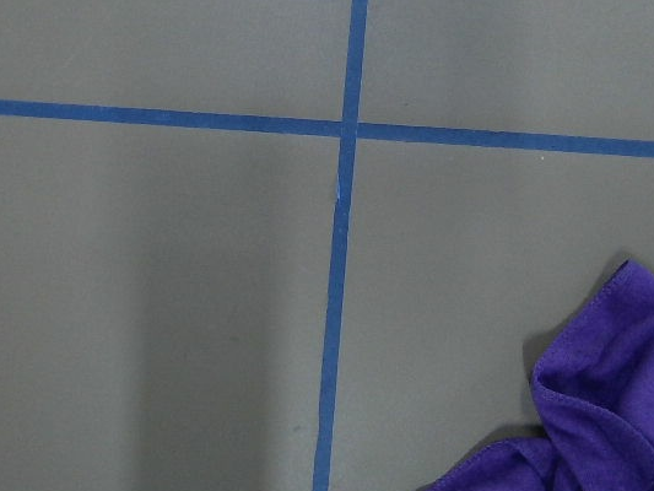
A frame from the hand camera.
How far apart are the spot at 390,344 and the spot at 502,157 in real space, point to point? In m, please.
My estimate is 0.137 m.

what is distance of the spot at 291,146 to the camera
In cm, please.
Roughly 36.3 cm.

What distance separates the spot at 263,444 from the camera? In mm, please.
The spot at 263,444 sits about 367 mm away.

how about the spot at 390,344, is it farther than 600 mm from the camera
Nope

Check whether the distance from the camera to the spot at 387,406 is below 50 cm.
Yep

